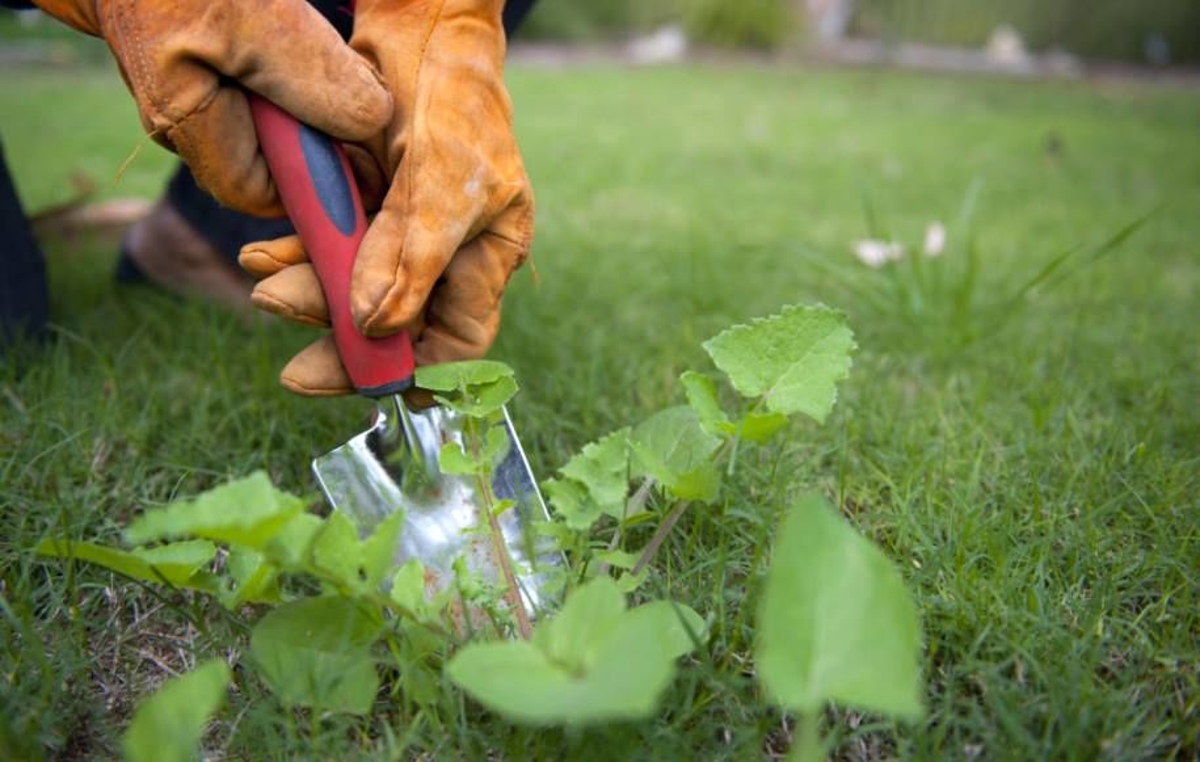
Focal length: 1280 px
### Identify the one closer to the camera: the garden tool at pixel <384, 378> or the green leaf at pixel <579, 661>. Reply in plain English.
Pretty sure it's the green leaf.

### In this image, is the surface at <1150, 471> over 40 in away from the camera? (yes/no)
no

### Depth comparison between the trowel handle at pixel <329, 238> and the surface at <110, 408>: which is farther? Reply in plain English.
Probably the surface at <110, 408>.

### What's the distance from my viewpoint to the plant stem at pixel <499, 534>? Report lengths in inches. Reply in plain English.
Depth: 18.4 in.

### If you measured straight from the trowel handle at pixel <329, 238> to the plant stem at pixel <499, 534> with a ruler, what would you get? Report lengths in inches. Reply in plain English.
About 5.1 in.

